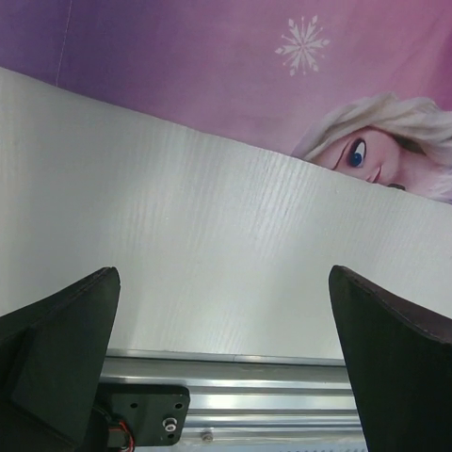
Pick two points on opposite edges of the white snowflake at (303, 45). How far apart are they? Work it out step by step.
Real size ≈ 2.7 cm
Edges: (282, 36), (320, 52)
Size in the image = √((320 − 282)² + (52 − 36)²) = 41 px
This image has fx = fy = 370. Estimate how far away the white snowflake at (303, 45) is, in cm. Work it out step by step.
Depth = focal length × real size ÷ size in the image = 370 × 2.7 ÷ 41 = 24.4 cm
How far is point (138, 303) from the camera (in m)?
0.29
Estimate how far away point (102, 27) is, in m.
0.20
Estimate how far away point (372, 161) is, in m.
0.27
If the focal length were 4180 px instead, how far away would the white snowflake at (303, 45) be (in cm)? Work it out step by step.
Depth = focal length × real size ÷ size in the image = 4180 × 2.7 ÷ 41 = 275.3 cm
